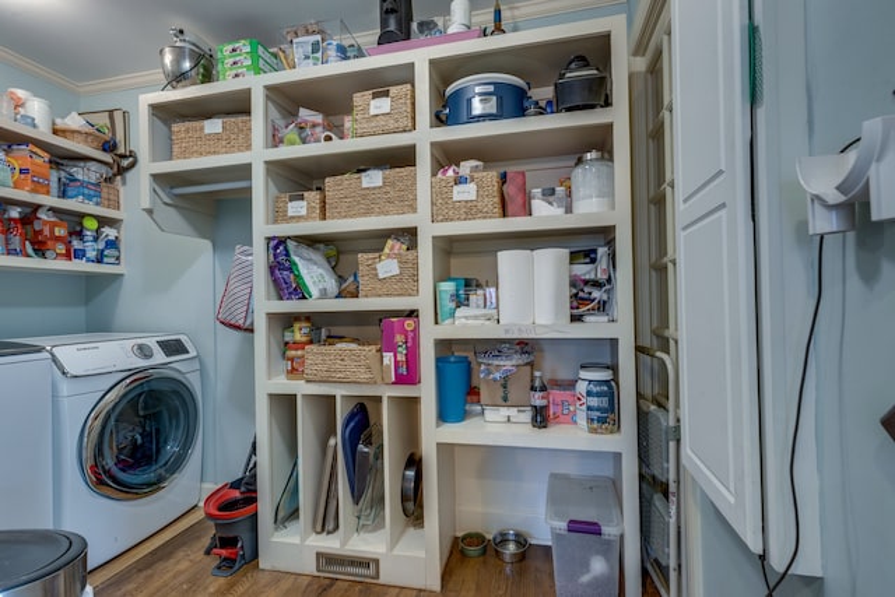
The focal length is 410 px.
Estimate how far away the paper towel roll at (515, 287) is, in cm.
153.9
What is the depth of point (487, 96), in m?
1.553
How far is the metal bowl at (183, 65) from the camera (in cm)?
186.7
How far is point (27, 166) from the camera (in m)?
2.014
